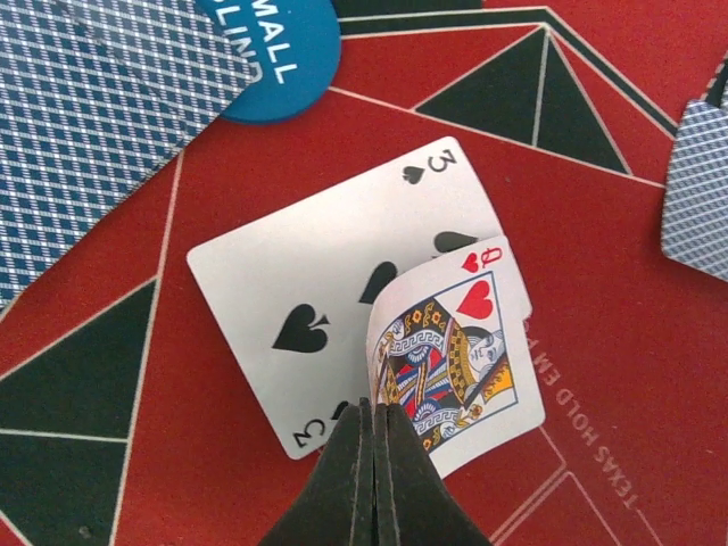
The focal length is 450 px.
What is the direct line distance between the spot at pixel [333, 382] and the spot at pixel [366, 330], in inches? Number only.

0.7

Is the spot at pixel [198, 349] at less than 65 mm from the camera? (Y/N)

N

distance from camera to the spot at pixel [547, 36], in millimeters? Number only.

146

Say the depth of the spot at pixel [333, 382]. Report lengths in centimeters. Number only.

11.9

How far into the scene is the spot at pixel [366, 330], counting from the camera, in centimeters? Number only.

12.2

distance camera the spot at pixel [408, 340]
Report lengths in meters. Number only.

0.122

